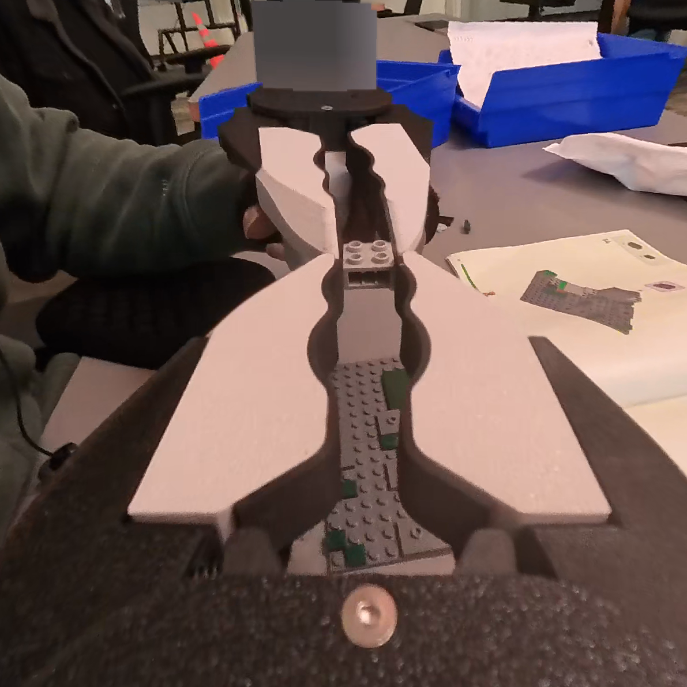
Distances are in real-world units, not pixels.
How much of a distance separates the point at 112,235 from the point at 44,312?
7.8 cm

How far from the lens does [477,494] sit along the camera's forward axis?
6.8 centimetres

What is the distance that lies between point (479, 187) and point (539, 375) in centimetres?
48.5

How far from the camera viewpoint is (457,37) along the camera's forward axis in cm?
68.0

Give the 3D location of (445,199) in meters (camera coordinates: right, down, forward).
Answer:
(0.114, -0.162, 0.499)

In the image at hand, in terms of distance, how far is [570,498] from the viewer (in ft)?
0.218

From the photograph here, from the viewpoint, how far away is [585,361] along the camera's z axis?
10.43 inches

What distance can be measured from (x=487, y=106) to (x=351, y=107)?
0.445 metres

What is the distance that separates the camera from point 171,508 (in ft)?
0.224

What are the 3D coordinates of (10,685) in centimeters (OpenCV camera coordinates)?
(-3.4, 3.4, 5.4)

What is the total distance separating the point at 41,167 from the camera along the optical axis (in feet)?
1.152

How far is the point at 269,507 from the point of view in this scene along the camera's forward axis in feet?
0.229

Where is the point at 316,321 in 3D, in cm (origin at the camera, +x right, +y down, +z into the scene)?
(-0.5, -0.5, 10.0)

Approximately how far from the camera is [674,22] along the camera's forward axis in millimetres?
2999

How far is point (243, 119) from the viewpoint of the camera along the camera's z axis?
0.210 metres
